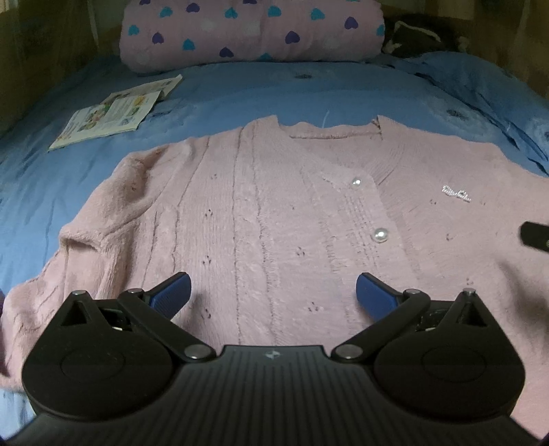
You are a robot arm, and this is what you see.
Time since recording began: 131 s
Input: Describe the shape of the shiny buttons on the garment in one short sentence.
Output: The buttons are round.
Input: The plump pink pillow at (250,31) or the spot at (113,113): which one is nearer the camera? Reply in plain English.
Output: The spot at (113,113) is the nearer one.
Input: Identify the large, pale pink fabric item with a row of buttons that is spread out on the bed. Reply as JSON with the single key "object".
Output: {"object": "cardigan"}
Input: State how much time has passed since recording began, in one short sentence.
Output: 131 seconds have passed since recording began.
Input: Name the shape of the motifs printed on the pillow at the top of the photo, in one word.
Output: Hearts
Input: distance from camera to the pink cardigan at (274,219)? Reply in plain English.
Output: The camera is 8.9 inches from the pink cardigan at (274,219).
